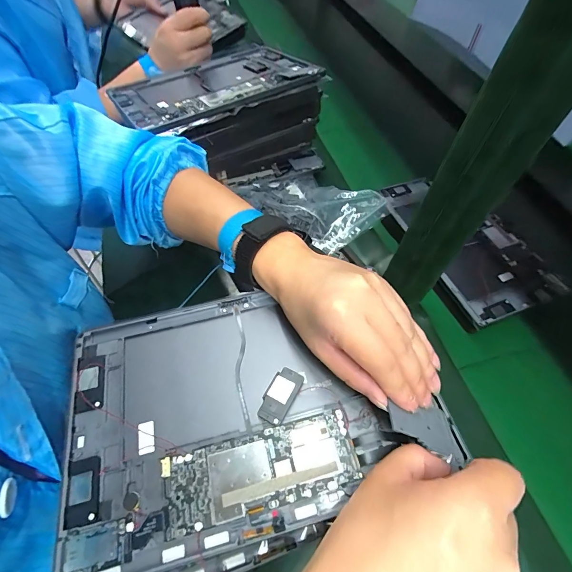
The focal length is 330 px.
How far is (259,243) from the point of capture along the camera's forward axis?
0.256 metres

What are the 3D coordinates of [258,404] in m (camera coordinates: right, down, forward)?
(-0.020, 0.085, 0.236)

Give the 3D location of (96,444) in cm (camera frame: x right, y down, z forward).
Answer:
(-12.8, 10.7, 22.3)

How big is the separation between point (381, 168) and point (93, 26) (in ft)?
2.187

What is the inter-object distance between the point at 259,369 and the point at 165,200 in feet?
0.586

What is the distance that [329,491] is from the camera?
0.207m

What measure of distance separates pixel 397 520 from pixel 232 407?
0.126 meters

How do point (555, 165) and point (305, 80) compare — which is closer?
point (305, 80)

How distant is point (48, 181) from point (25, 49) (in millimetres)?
423

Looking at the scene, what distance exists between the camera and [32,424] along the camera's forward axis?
20.2 centimetres

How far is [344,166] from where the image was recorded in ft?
2.090

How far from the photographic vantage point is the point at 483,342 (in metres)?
0.410

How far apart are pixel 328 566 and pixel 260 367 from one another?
5.04 inches

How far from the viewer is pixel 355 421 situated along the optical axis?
228 millimetres

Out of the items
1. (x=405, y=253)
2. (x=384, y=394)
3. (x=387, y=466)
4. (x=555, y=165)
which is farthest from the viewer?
(x=555, y=165)

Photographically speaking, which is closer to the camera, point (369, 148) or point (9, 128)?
point (9, 128)

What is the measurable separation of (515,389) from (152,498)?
1.281 ft

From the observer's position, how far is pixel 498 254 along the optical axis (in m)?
0.465

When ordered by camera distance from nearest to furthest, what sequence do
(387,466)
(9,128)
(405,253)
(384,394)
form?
(387,466) → (384,394) → (9,128) → (405,253)

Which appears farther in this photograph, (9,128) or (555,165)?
(555,165)

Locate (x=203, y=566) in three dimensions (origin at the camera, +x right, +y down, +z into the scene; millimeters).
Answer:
(-52, 177, 209)

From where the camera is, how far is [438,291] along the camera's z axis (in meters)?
0.430

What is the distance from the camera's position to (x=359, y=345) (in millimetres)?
193
